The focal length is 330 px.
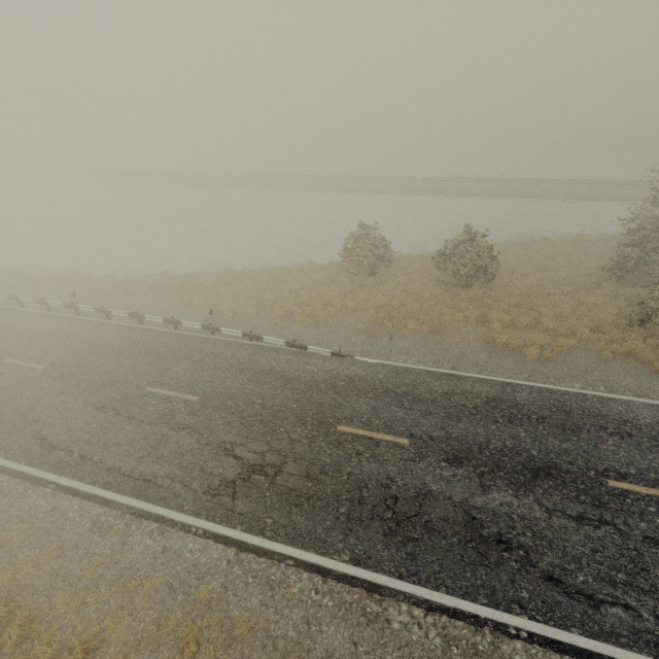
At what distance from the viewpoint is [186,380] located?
498 inches

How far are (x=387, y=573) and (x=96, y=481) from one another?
839cm

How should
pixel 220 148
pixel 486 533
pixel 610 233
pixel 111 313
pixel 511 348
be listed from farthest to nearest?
pixel 220 148
pixel 610 233
pixel 111 313
pixel 511 348
pixel 486 533

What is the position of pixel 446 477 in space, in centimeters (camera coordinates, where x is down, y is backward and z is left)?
(406, -905, -321)

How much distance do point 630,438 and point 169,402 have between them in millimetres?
14824

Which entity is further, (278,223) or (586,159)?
(586,159)

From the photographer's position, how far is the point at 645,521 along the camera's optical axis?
7.93 meters

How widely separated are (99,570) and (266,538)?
397cm

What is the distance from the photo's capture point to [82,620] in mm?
7094

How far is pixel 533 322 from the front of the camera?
49.7 feet

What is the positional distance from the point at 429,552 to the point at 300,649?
3.34 metres

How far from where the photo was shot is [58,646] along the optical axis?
6773mm

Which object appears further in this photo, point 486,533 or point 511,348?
point 511,348

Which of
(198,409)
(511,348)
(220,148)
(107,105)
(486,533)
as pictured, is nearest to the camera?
(486,533)

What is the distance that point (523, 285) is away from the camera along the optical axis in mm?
17719

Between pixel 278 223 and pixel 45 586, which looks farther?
pixel 278 223

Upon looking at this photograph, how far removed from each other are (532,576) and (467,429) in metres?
3.81

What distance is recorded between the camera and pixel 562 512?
322 inches

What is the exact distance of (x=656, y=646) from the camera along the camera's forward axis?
6.26 m
